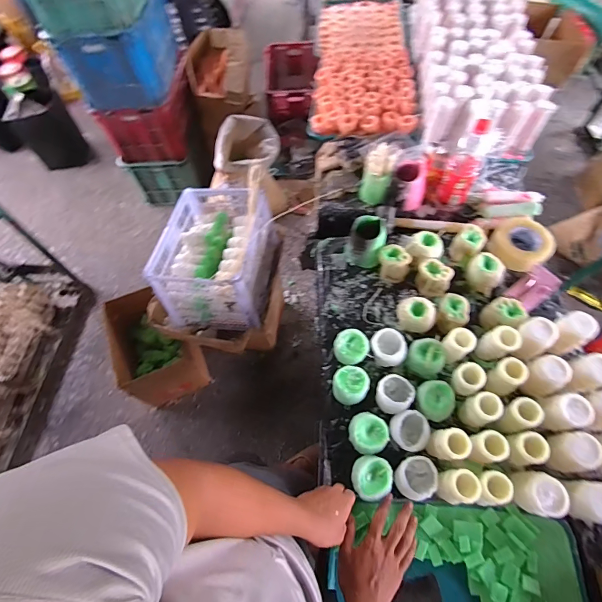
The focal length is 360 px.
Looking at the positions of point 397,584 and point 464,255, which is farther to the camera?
point 464,255

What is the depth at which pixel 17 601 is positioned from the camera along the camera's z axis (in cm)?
12.7

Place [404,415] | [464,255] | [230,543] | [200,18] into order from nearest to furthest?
[230,543] → [404,415] → [464,255] → [200,18]

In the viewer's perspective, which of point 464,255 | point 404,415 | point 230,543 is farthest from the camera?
point 464,255

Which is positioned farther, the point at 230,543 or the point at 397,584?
the point at 397,584

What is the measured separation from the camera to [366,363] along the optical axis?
84.0 centimetres

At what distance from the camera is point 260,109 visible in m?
2.001

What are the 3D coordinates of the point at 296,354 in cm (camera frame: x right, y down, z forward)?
(-1.9, 21.9, 150.3)

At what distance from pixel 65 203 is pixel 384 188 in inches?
70.18

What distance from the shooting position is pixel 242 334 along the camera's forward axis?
44.72 inches

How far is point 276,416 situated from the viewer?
1.437 metres

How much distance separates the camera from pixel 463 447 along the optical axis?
65.9 cm

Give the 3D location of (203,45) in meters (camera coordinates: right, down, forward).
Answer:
(-0.479, -1.256, 1.790)

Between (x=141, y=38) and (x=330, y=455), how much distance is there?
1508 mm

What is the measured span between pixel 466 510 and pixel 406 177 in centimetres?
75.9

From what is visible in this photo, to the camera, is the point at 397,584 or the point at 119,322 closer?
the point at 397,584

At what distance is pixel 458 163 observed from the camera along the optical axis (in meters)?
0.923

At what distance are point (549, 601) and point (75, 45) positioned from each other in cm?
195.2

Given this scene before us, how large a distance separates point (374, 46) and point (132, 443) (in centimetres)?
154.7

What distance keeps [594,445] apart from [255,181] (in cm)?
105.0

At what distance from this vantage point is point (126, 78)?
4.504 feet

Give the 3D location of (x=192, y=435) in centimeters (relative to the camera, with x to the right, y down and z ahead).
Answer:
(-42.2, 52.0, 141.3)

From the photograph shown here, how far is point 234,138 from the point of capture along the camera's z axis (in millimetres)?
1622
